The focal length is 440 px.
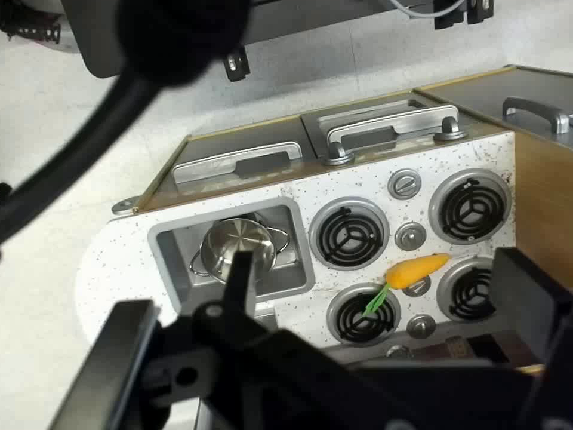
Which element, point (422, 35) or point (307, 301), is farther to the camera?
point (422, 35)

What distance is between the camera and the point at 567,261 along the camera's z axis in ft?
2.098

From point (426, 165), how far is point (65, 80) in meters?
0.994

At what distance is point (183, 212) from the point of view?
73.1 cm

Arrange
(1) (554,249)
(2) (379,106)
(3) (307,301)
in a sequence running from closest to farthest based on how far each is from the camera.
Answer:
1. (1) (554,249)
2. (3) (307,301)
3. (2) (379,106)

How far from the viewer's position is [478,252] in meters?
0.766

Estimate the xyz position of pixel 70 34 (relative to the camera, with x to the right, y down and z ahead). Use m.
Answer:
(-0.534, -0.447, 1.106)

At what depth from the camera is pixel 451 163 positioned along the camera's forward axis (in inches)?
27.52

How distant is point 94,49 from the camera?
0.513m

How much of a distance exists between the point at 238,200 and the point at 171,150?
24.47 inches

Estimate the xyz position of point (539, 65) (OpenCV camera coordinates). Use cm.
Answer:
(68.8, -40.6, 116.8)

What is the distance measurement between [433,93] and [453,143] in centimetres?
42.5

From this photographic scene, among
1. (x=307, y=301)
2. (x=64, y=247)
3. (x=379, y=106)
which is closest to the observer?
(x=307, y=301)

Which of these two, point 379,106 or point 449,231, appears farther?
point 379,106

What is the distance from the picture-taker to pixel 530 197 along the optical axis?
0.690 meters

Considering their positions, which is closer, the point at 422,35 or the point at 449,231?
the point at 449,231

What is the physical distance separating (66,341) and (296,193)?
1.182 metres

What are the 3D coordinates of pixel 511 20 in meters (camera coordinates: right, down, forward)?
(0.586, -0.507, 1.121)

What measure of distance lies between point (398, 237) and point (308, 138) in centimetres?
31.9

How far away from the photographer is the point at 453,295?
0.795 meters

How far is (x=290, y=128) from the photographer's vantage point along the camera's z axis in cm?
106.5

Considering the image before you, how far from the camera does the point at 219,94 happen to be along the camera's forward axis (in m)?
1.202

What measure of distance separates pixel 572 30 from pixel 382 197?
86.0 cm
